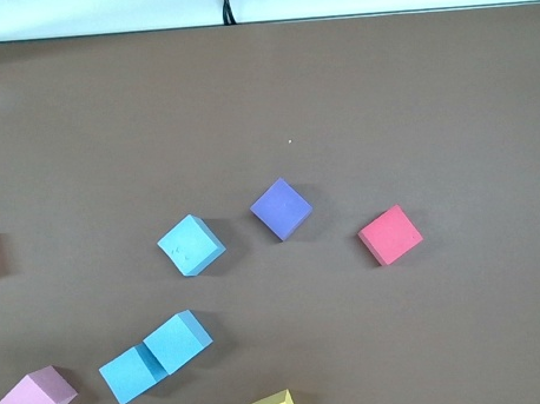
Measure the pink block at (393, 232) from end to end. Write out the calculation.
Real size ≈ 6.4 cm
Edges: (370, 250), (409, 221)
Apparent size = √((409 − 370)² + (250 − 221)²) = 49 px
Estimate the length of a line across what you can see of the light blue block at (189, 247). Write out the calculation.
Real size ≈ 6.5 cm
Edges: (173, 261), (210, 230)
Apparent size = √((210 − 173)² + (261 − 230)²) = 48 px
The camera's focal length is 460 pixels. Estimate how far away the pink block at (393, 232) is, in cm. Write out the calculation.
Distance = focal length × real size / apparent size = 460 × 6.4 / 49 = 60.1 cm
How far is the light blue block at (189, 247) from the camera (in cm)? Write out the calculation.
Distance = focal length × real size / apparent size = 460 × 6.5 / 48 = 62.3 cm
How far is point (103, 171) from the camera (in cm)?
68.1
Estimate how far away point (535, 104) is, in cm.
65.1
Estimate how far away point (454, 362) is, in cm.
65.2
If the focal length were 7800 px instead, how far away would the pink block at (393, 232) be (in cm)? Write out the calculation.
Distance = focal length × real size / apparent size = 7800 × 6.4 / 49 = 1018.8 cm
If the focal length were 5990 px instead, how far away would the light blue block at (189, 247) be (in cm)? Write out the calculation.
Distance = focal length × real size / apparent size = 5990 × 6.5 / 48 = 811.1 cm
